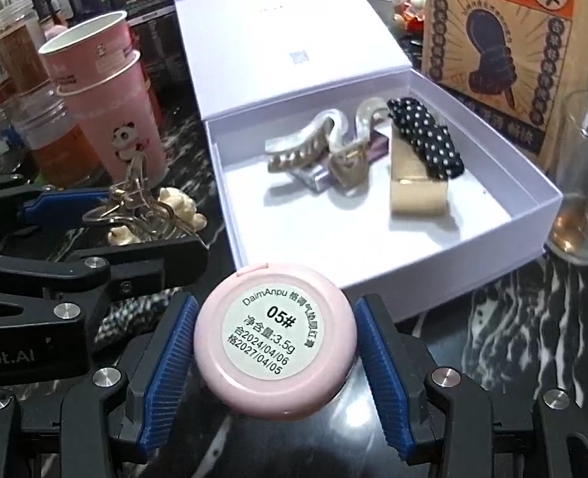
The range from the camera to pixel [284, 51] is 14.5 inches.
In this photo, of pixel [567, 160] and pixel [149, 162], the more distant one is pixel [149, 162].
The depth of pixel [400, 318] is 9.6 inches.
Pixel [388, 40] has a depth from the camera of 14.6 inches.
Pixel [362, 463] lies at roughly 7.5 inches from the camera.
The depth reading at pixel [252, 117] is 13.9 inches.
